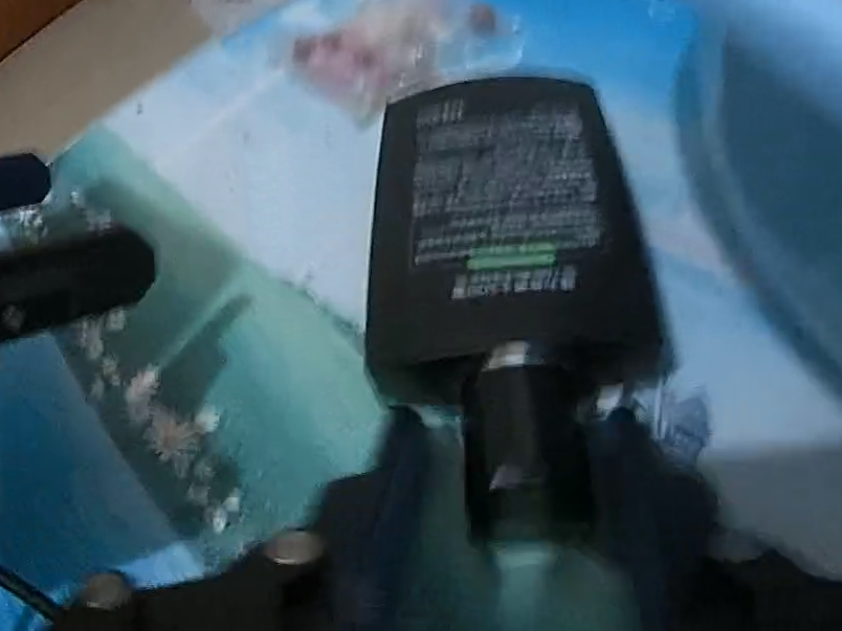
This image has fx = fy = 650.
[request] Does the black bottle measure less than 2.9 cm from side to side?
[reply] No.
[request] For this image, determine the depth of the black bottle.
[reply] Around 12.2 cm.
